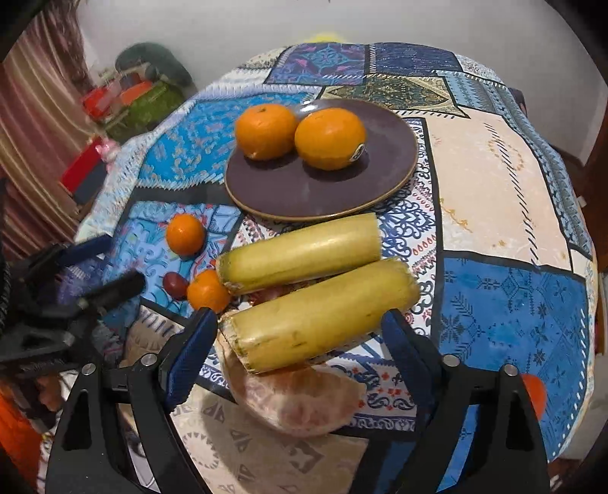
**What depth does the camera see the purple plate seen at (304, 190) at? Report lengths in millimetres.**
206 millimetres

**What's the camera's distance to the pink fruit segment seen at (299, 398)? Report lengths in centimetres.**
10.7 centimetres

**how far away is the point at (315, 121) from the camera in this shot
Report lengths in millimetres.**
179 millimetres

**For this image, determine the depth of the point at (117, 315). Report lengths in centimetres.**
18.3 centimetres

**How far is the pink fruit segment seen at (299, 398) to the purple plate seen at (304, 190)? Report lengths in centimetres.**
16.5 centimetres

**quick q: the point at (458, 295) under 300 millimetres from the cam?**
yes

